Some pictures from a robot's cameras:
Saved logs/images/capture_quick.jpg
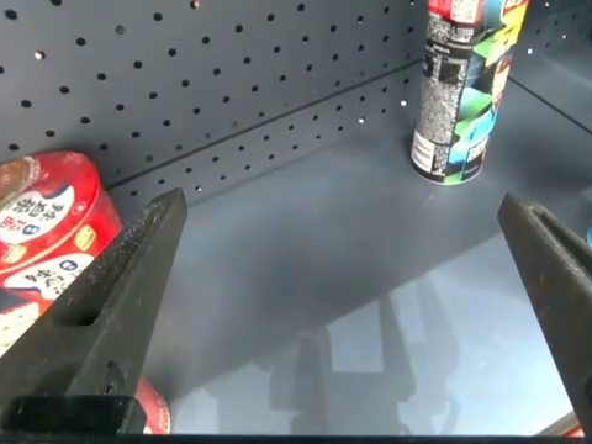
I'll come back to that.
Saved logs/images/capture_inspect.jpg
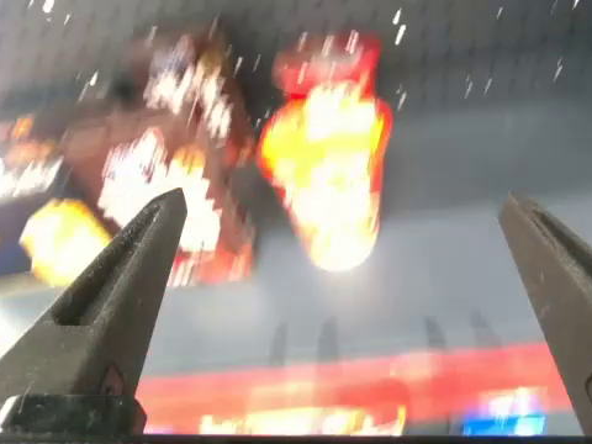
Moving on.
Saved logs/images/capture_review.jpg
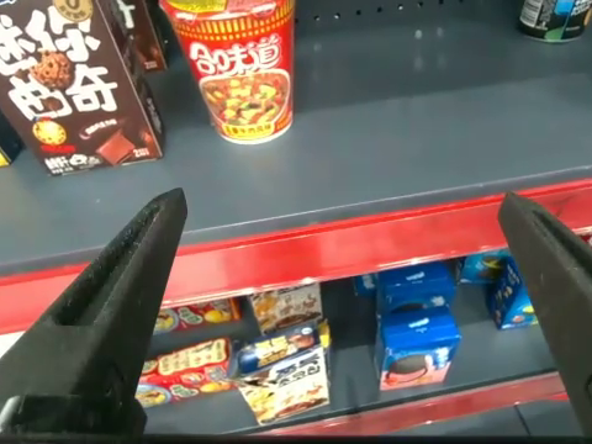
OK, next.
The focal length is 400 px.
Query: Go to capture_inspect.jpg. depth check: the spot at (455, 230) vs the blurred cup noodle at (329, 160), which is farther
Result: spot at (455, 230)
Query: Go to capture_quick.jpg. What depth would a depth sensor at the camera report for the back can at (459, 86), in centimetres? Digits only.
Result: 28
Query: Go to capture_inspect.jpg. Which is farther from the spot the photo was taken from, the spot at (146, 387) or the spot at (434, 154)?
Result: spot at (434, 154)
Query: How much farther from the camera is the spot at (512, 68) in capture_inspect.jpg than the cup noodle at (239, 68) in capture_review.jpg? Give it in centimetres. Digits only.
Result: 13
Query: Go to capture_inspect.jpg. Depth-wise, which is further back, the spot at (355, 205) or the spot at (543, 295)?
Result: spot at (355, 205)
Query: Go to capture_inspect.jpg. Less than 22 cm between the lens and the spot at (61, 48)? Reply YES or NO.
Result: NO
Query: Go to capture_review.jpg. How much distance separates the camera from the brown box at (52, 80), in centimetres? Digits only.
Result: 26
